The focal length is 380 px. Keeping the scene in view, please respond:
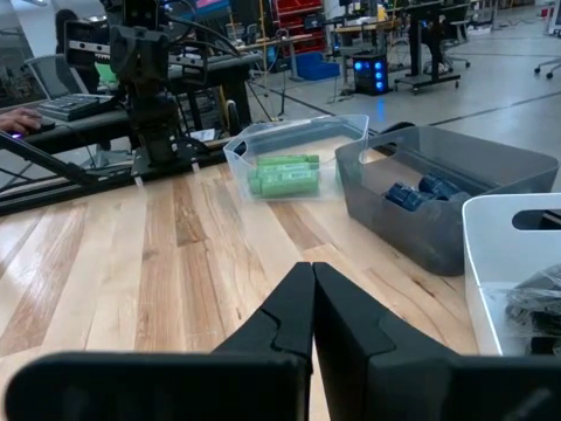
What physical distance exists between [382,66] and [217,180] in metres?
3.811

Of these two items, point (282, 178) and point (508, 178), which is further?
point (282, 178)

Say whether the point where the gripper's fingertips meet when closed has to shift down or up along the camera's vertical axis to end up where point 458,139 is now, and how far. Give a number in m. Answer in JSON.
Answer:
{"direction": "up", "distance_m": 0.105}

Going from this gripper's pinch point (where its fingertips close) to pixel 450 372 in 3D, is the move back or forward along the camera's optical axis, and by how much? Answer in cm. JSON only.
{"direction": "back", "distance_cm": 7.3}

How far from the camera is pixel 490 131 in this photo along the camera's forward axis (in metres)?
2.911

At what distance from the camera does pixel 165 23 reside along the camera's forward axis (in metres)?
0.535

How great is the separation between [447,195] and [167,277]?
334 mm

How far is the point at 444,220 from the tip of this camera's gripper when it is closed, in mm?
252

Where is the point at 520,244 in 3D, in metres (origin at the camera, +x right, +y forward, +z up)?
(0.196, 0.310, -0.028)

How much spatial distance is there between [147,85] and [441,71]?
14.165 ft

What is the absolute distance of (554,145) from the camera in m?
2.561

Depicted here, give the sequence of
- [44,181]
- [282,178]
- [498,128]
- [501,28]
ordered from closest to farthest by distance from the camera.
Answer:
[282,178] → [44,181] → [498,128] → [501,28]

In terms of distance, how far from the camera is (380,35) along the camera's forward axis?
3.896 m

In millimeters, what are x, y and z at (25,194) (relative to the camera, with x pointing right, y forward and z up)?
(-464, 677, 29)

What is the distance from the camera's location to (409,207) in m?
0.380

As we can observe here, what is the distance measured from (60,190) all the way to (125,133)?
39.9 centimetres

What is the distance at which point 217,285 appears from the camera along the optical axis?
1.272 feet

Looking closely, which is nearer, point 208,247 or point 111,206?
point 208,247

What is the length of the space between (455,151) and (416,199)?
5.49 inches

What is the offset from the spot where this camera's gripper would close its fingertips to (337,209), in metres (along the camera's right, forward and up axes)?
(0.064, 0.385, 0.020)

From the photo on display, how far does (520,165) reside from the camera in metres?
0.381

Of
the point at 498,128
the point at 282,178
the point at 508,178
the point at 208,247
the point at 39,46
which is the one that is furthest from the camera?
the point at 39,46

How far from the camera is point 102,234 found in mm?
532

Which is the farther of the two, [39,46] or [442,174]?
[39,46]

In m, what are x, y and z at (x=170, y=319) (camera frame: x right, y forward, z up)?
(-0.103, 0.350, -0.102)

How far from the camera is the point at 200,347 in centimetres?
31.4

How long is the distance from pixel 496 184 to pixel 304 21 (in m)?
4.528
